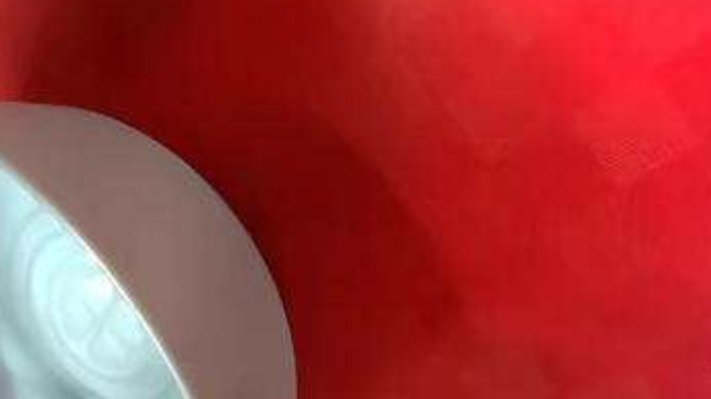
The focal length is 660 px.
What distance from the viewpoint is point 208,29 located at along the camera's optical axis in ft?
0.374

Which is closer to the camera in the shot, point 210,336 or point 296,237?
point 210,336

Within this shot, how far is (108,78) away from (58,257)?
4.1cm

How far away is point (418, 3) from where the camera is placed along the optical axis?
10.2cm

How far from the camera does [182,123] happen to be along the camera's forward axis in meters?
0.122

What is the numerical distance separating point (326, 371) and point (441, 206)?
41 millimetres

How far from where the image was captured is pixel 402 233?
11.4 cm

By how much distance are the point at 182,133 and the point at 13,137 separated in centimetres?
3.6

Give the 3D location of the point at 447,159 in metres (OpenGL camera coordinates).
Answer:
(0.014, 0.006, -0.108)

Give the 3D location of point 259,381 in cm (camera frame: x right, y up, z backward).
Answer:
(-1.5, -2.9, -10.2)

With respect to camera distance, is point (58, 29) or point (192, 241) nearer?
point (192, 241)

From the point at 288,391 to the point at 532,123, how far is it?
6.2 cm

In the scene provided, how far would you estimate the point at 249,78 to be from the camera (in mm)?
114

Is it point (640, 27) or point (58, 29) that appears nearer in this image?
point (640, 27)

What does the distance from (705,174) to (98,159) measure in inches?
3.42

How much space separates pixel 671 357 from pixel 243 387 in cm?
6.4

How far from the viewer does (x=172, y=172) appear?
0.113 m

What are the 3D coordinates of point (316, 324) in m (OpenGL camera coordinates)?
(-0.008, -0.024, -0.126)

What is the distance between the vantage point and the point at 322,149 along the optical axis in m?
0.114

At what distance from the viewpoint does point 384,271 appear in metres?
0.118

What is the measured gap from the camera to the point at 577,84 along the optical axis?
0.324 feet
